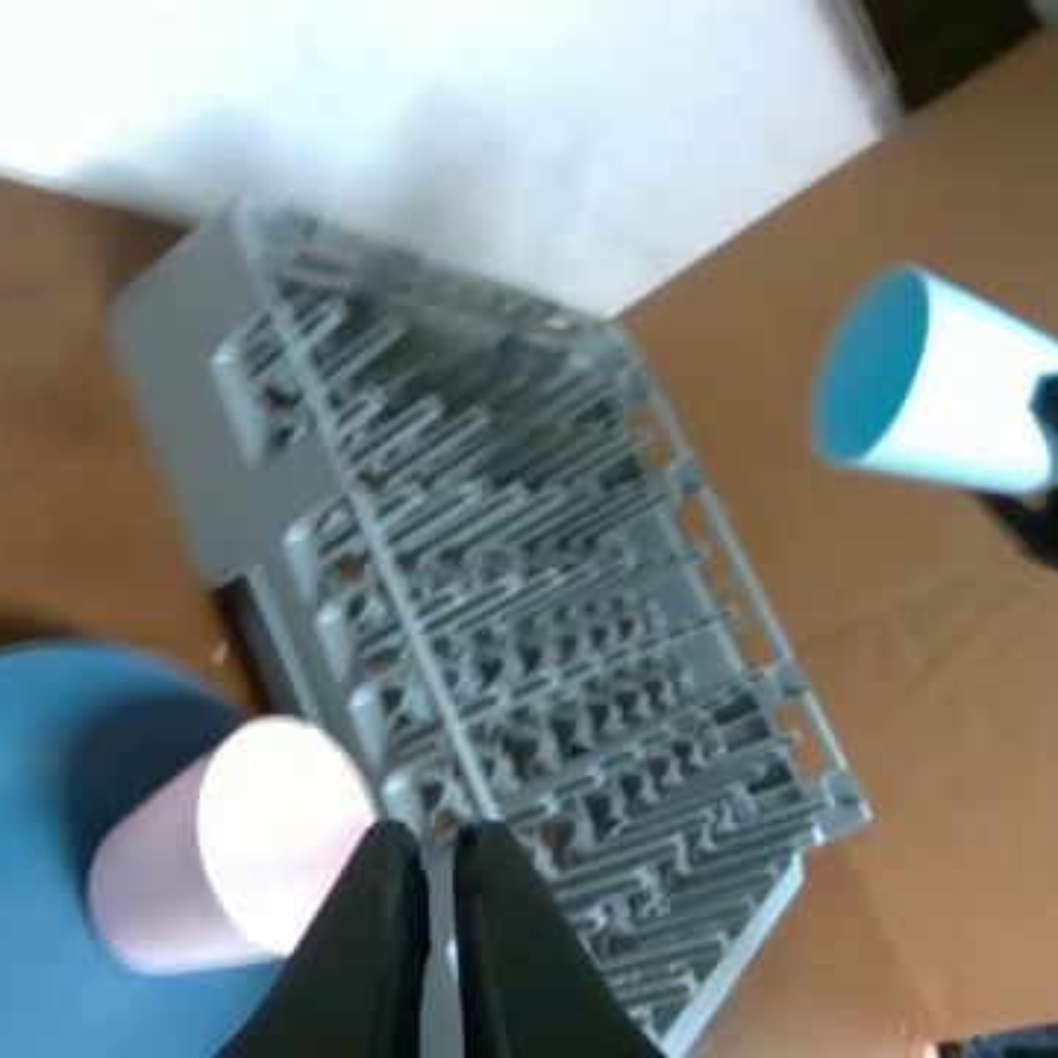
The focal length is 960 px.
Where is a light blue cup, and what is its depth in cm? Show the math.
Position in the image: (936, 368)
Edges: (937, 480), (972, 295)
Apparent span = √((972 − 937)² + (480 − 295)²) = 188 px
Actual span ≈ 6.8 cm
Distance from the camera = focal length × actual span / apparent span = 960 × 6.8 / 188 = 34.7 cm
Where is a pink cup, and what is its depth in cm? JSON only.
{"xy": [221, 856], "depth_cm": 29.0}
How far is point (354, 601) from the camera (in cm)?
42.5
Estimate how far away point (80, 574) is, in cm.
41.1
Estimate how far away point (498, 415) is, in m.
0.709
